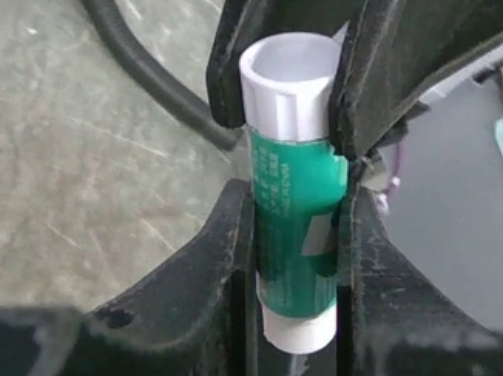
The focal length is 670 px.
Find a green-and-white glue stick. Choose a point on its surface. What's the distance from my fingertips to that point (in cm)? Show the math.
Where the fingertips would meet: at (310, 196), depth ≈ 14.9 cm
Green-and-white glue stick: at (292, 60), depth ≈ 11.8 cm
Ahead = object depth − fingertip depth = 11.8 − 14.9 = -3.1 cm
Right of the fingertips ≈ -0.2 cm
Down from the fingertips ≈ -2.8 cm
Distance = √(ahead² + right² + down²) = √((-3.1)² + (-0.2)² + (-2.8)²) = 4.2 cm
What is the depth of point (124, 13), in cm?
58.1
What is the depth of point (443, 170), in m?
0.774
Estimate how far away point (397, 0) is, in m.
0.113
